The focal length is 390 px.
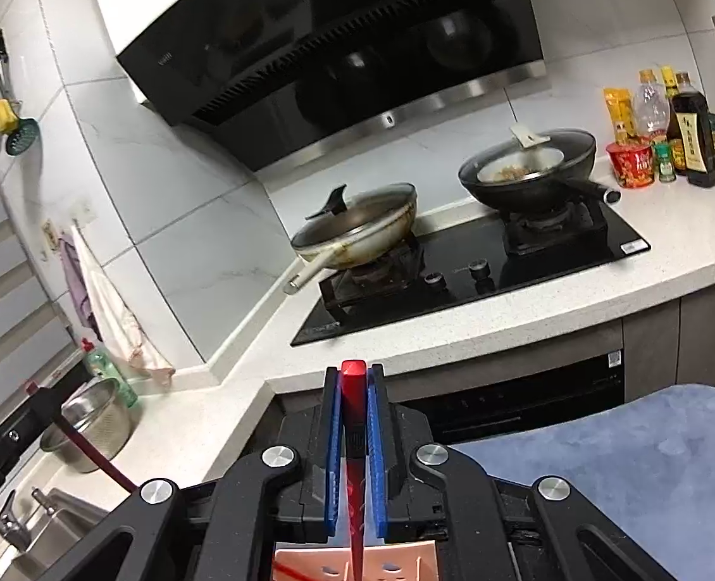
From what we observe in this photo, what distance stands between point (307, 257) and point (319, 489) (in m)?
0.809

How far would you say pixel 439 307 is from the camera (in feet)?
2.380

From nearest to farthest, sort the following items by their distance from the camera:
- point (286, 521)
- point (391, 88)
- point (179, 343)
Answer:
point (286, 521) < point (179, 343) < point (391, 88)

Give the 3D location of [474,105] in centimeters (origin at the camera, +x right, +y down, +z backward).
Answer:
(31.9, -50.3, -95.3)

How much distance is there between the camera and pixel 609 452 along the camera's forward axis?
1.189ft

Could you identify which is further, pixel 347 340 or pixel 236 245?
pixel 236 245

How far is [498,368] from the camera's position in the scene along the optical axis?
2.090 feet

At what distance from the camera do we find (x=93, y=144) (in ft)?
2.097

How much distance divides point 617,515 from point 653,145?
87.8cm

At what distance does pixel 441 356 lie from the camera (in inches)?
25.19

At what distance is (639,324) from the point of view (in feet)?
1.760

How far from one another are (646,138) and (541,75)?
0.332 m

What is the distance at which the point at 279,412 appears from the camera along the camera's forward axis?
79.0 centimetres

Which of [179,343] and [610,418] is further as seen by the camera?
[179,343]

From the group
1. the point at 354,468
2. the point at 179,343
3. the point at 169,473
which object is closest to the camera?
the point at 354,468

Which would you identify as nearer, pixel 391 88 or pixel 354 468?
pixel 354 468

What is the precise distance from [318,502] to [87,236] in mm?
913

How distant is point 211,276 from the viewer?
0.905 metres

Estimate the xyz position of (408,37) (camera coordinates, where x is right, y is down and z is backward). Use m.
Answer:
(0.119, -0.588, -0.770)

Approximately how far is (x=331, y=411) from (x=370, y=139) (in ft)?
3.531

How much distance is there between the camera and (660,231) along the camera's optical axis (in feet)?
1.917

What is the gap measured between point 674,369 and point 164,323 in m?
1.053

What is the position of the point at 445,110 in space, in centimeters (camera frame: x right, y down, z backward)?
(24.3, -49.3, -98.0)
